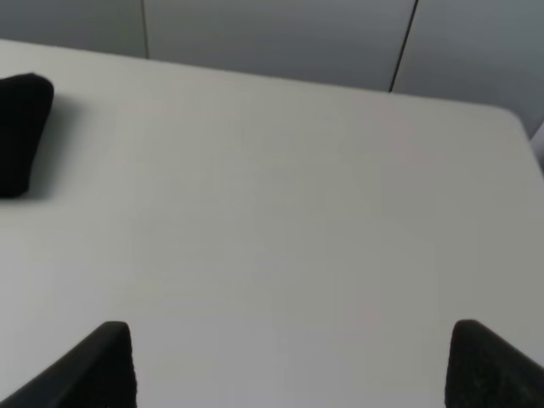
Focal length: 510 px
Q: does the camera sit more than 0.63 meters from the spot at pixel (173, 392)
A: No.
